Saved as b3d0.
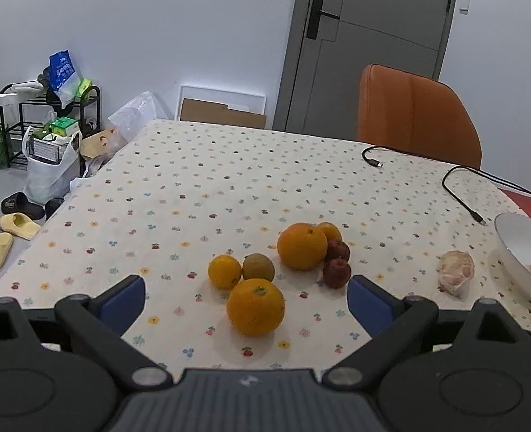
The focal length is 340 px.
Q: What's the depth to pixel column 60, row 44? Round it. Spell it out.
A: One hundred forty-three centimetres.
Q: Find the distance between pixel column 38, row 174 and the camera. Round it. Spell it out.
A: One hundred thirty-six centimetres.
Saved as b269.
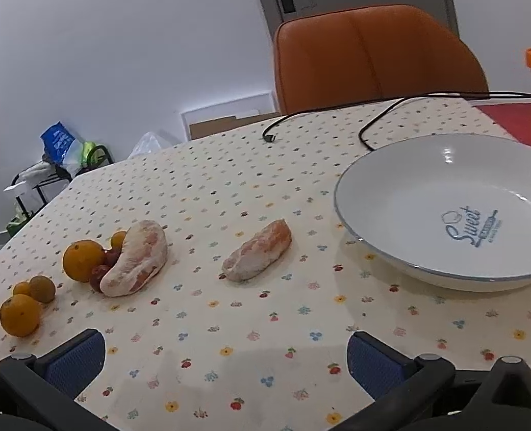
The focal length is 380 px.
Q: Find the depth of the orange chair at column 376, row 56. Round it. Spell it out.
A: Seventy-one centimetres.
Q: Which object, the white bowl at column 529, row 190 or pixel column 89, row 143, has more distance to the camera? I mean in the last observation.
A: Pixel column 89, row 143.
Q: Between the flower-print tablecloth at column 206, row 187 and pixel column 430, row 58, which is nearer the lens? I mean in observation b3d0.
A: The flower-print tablecloth at column 206, row 187.
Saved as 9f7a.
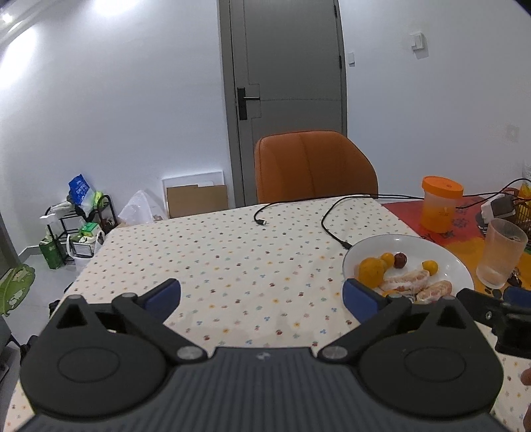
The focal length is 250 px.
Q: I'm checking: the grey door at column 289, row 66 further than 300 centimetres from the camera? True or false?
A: False.
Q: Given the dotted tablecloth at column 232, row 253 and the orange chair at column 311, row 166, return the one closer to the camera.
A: The dotted tablecloth.
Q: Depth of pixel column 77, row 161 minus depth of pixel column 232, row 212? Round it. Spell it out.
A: Eighty-nine centimetres.
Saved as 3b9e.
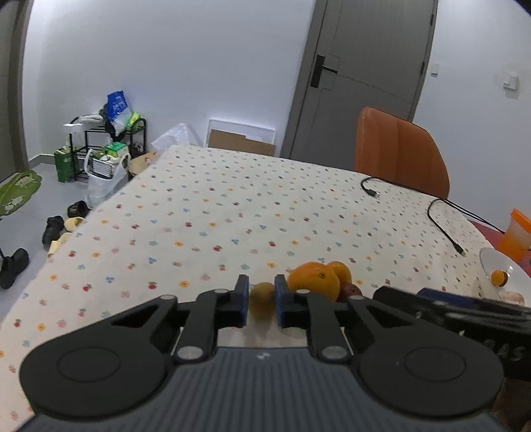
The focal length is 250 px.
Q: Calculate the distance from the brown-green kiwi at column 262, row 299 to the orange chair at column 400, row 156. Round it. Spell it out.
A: Sixty-nine centimetres.
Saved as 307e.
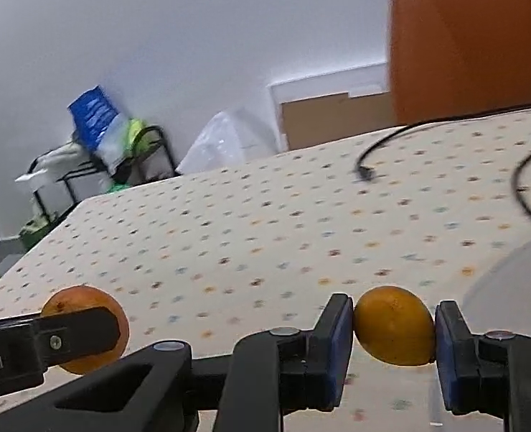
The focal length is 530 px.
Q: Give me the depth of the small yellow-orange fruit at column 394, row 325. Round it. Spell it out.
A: Thirteen centimetres.
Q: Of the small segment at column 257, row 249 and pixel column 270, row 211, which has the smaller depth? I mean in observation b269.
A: The small segment at column 257, row 249.
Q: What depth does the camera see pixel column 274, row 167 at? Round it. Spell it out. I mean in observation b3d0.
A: Forty-five centimetres.
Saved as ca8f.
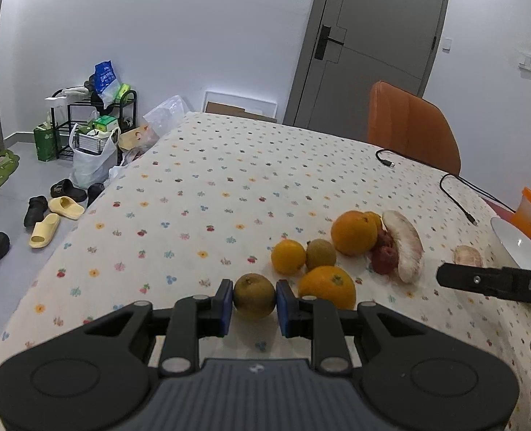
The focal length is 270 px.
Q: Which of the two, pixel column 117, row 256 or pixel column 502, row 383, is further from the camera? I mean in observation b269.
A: Pixel column 117, row 256.
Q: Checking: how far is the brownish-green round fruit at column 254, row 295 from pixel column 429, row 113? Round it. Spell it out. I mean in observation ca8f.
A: Eighty-six centimetres.
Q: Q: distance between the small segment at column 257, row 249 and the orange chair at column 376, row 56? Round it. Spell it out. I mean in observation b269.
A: Sixty-one centimetres.
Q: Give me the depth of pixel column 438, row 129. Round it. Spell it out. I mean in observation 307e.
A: Forty-eight centimetres.
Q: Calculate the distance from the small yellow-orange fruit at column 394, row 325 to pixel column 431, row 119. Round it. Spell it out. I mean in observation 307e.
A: Forty centimetres.
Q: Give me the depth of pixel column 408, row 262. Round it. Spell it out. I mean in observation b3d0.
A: Thirty-one centimetres.
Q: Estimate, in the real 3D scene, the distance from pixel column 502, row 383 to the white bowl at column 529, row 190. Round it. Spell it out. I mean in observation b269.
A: Twenty-six centimetres.
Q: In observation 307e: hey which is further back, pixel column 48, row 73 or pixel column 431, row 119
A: Pixel column 48, row 73.
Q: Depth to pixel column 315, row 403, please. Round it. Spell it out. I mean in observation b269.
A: Eighteen centimetres.
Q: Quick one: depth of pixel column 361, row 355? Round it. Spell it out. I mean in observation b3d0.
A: Seven centimetres.
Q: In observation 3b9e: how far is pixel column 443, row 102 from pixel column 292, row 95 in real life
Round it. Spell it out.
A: Ninety-nine centimetres.
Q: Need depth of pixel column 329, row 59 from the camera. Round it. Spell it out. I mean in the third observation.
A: One hundred forty-six centimetres.
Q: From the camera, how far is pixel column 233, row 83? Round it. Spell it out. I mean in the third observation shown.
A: One hundred forty-six centimetres.
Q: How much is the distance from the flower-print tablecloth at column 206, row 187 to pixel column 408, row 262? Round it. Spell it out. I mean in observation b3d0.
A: Twenty-three centimetres.
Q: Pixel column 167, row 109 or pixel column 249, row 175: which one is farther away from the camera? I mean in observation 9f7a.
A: Pixel column 249, row 175.
